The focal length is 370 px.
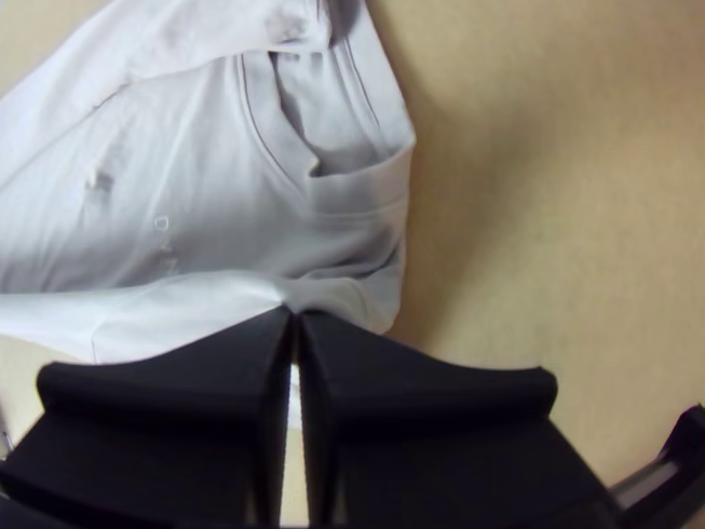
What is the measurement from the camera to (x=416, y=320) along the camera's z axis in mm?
195

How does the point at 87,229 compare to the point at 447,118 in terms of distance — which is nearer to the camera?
the point at 447,118

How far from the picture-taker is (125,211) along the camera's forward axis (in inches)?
8.74

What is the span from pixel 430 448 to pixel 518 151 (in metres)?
0.17

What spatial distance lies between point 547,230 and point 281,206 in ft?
0.47

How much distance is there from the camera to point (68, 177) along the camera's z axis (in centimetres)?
23.0

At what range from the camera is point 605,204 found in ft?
0.54

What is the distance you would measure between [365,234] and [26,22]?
17.95 inches

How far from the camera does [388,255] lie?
184mm

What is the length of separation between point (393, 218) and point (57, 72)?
0.29 m

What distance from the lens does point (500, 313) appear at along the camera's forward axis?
186mm

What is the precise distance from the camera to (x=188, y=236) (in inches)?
8.41

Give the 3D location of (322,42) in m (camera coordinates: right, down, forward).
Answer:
(-0.013, -0.116, 0.170)

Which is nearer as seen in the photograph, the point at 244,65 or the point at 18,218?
the point at 244,65

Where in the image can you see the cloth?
(180, 307)

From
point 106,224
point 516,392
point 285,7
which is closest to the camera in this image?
point 516,392

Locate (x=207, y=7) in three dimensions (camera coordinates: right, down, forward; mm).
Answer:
(-80, -150, 166)

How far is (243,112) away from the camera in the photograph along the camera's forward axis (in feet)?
0.63
